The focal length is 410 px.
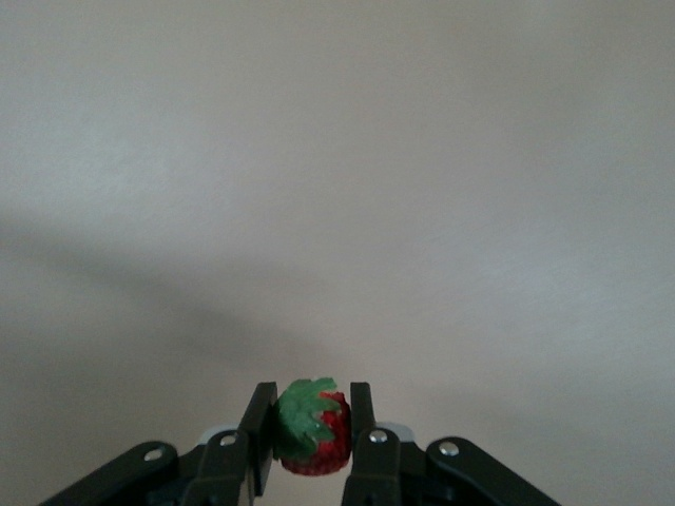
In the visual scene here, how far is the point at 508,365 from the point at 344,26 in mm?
293

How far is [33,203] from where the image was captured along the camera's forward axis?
0.329 metres

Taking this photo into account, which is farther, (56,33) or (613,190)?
(56,33)

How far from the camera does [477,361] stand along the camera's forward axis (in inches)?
12.18

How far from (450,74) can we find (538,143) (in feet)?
0.284

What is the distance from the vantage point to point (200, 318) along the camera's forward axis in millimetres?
319

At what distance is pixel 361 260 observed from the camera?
12.43 inches

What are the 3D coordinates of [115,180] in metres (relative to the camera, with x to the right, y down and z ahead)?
(-0.181, -0.060, 0.326)

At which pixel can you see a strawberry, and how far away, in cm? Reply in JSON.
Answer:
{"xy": [312, 428], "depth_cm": 12.5}

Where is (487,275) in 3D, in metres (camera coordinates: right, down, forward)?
(0.113, 0.016, 0.311)

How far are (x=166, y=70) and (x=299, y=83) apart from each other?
10.9 cm

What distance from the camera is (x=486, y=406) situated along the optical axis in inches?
12.12

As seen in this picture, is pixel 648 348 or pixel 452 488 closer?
pixel 452 488

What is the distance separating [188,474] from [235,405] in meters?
0.221

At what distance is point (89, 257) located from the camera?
0.326 m

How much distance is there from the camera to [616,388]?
0.303 metres

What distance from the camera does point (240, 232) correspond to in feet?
1.049
